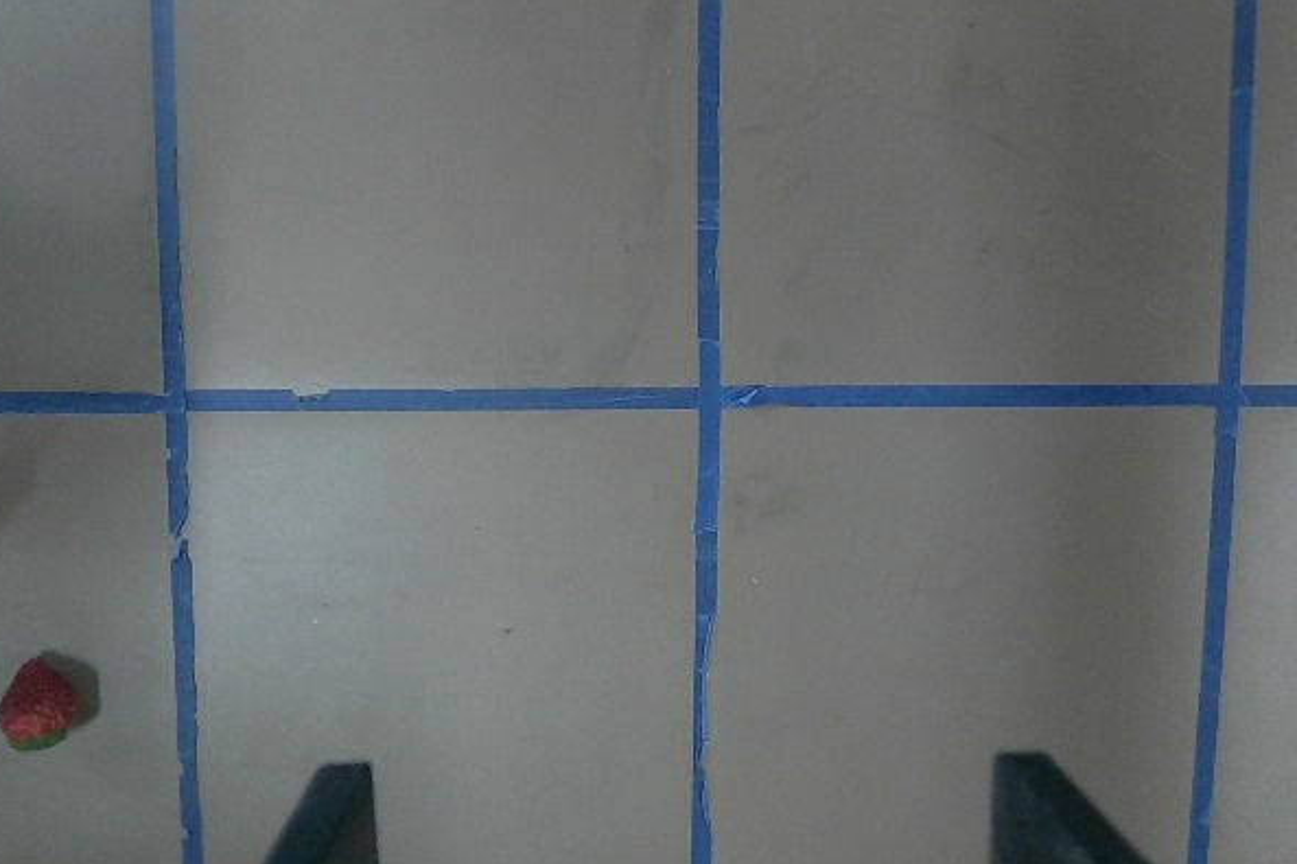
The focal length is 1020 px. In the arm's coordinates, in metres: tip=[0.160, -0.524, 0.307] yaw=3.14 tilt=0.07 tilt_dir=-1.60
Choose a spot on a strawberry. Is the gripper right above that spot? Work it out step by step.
Strawberry: at (36, 714)
Where the gripper would land: (633, 523)
Offset right in the picture ≈ -0.269 m
Offset up in the picture ≈ -0.077 m
Picture right, in the arm's axes = (cos(yaw), sin(yaw)) = (cos(3.14), sin(3.14)) = (-1.000, 0.002)
Picture up, in the arm's axes = (-sin(yaw), cos(yaw)) = (-0.002, -1.000)
Move = offset right × picture right + offset up × picture up = -0.269 × (-1.000, 0.002) + (-0.077) × (-0.002, -1.000) = (0.269, 0.076) m
Target = tip + move = (0.160, -0.524) + (0.269, 0.076) = (0.429, -0.448) m
Length of the move = √(0.269² + 0.076²) = 0.280 m
Lined up (within 0.02 m)? 0.280 ≥ 0.02, so no
